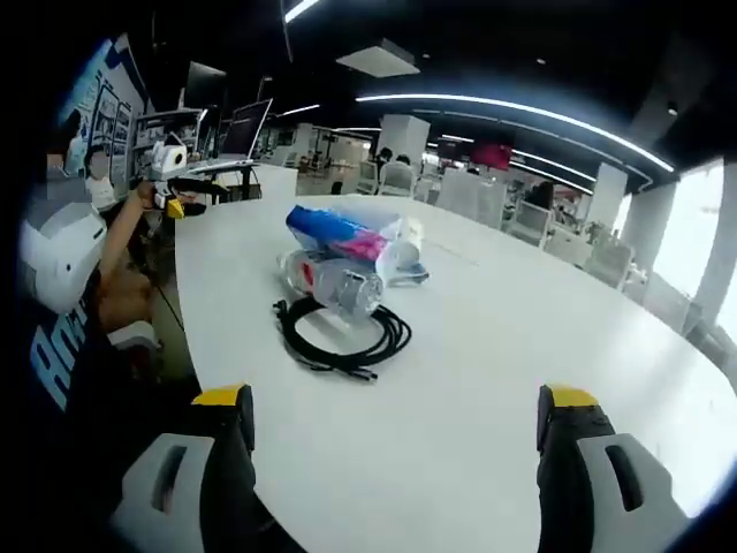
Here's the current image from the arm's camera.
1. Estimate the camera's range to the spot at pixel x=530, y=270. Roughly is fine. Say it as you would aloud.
Two feet
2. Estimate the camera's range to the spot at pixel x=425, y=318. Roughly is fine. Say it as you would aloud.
One foot
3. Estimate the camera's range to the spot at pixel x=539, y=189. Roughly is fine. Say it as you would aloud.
Seven feet
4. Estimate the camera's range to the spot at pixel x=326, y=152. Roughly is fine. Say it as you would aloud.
Fourteen feet
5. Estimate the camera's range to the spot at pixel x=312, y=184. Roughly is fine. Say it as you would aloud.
Fourteen feet
